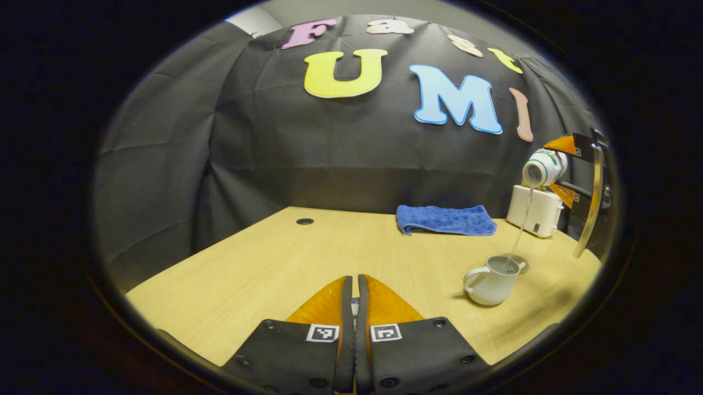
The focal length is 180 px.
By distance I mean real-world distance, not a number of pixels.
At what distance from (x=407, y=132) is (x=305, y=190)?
453mm

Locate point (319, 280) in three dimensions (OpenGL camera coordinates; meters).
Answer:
(-0.056, -0.156, -0.266)

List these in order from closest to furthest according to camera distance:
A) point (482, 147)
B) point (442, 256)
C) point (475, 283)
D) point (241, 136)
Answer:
point (475, 283)
point (442, 256)
point (482, 147)
point (241, 136)

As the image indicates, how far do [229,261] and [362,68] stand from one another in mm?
830

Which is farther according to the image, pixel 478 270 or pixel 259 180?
pixel 259 180

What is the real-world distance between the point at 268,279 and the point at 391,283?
21.3cm

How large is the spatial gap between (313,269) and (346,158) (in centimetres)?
43.8

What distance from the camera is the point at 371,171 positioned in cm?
60.0

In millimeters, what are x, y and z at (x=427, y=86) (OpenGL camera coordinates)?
(293, 501, -496)

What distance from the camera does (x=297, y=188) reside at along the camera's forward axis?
0.66 m

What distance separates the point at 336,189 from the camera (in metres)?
0.64

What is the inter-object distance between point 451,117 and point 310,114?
0.53 metres

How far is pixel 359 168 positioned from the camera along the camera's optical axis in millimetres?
602

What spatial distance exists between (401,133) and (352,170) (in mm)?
234

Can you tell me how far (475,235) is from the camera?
1.412ft

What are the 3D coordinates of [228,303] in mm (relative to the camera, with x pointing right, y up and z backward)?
(-187, -179, -167)

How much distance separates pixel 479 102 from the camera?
45.1 cm

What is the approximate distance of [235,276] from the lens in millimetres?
235

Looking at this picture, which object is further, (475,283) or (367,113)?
(367,113)

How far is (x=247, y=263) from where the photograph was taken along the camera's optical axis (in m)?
0.28

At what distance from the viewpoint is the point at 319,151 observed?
60.0 centimetres

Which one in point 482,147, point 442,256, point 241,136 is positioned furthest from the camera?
point 241,136

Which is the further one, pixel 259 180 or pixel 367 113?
pixel 259 180
